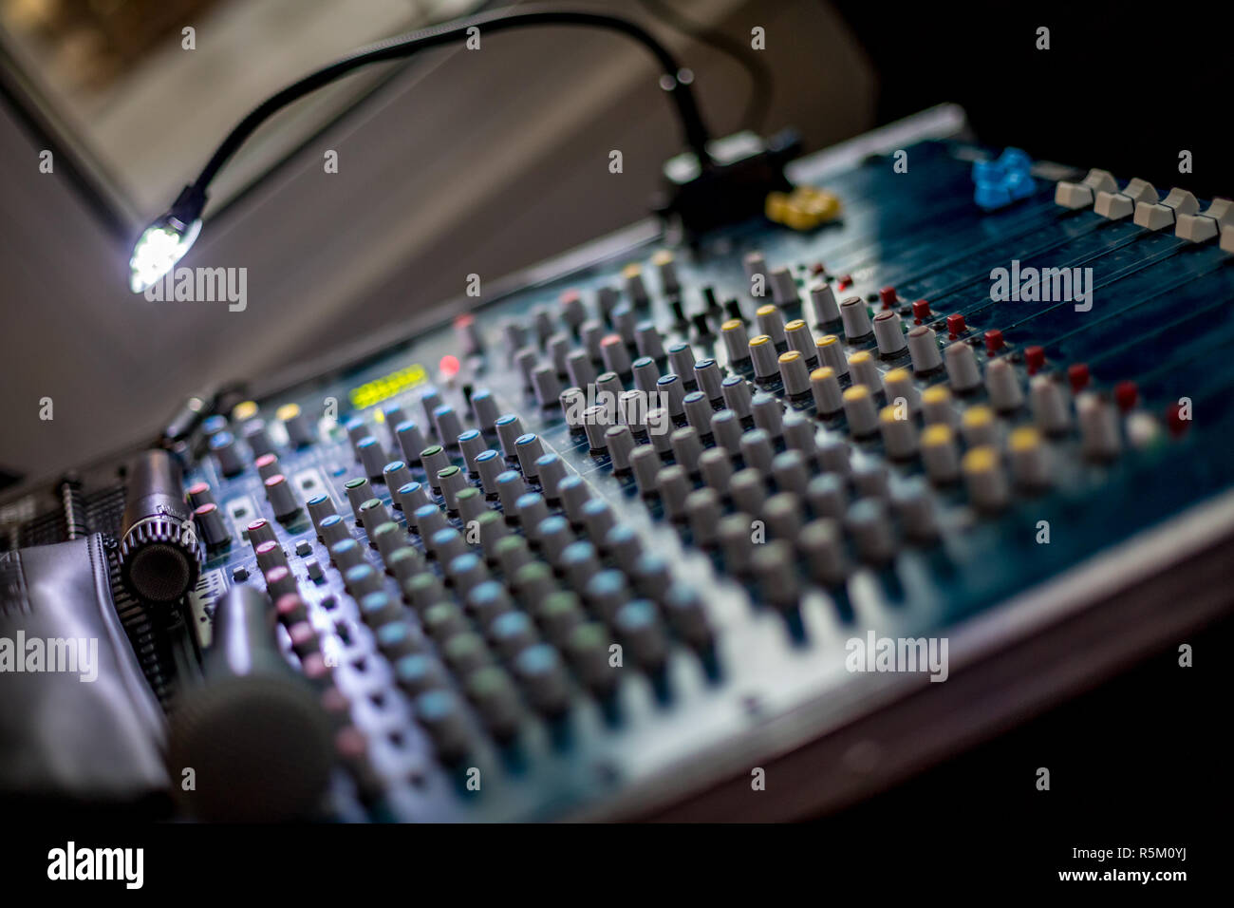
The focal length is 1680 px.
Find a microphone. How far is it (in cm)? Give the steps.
Pixel: (250, 724)
Edge pixels: (242, 586), (254, 821)
Size in the image = √((254 - 242)² + (821 - 586)²) = 235 px
Physical size ≈ 7.7 cm
Distance from the camera = focal length × physical size / size in the image = 1680 × 7.7 / 235 = 55.0 cm
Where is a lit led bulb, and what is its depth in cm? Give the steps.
Pixel: (160, 250)
Edge pixels: (128, 284), (197, 217)
Size in the image = √((197 - 128)² + (284 - 217)²) = 96 px
Physical size ≈ 4.3 cm
Distance from the camera = focal length × physical size / size in the image = 1680 × 4.3 / 96 = 75.2 cm
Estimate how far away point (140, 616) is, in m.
0.690
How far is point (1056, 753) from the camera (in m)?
0.687
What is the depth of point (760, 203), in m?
0.898
